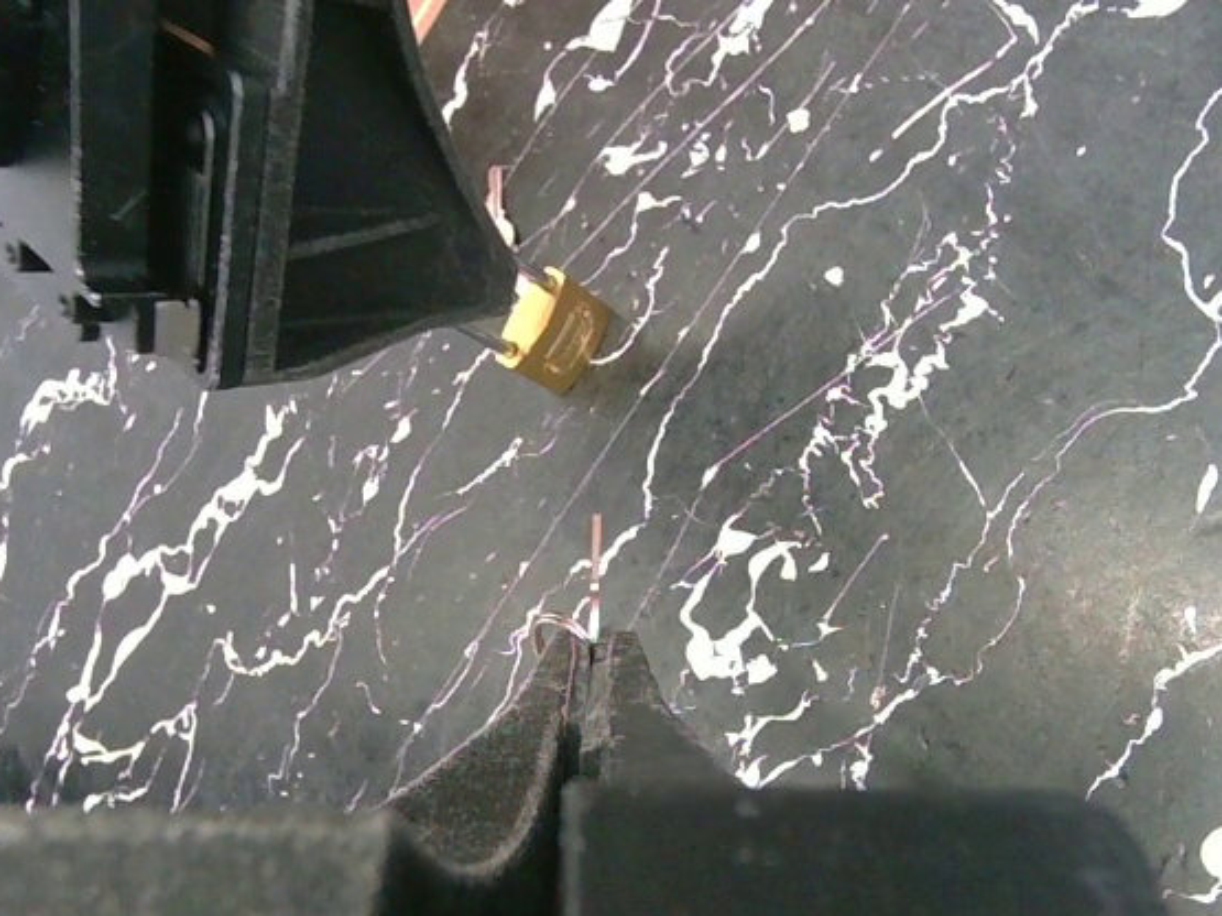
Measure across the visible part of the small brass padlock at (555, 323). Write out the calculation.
Physical span ~ 2.9 cm
Endpoints: (527, 378), (576, 284)
Span in the image = sqrt((576 - 527)**2 + (378 - 284)**2) = 106 px
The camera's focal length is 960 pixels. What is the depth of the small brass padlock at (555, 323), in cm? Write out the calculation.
Distance from the camera = focal length * physical span / span in the image = 960 * 2.9 / 106 = 26.3 cm
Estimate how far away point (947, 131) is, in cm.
24.1
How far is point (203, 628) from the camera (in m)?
0.34
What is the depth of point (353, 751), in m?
0.30
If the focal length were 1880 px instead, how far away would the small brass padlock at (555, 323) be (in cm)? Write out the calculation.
Distance from the camera = focal length * physical span / span in the image = 1880 * 2.9 / 106 = 51.4 cm
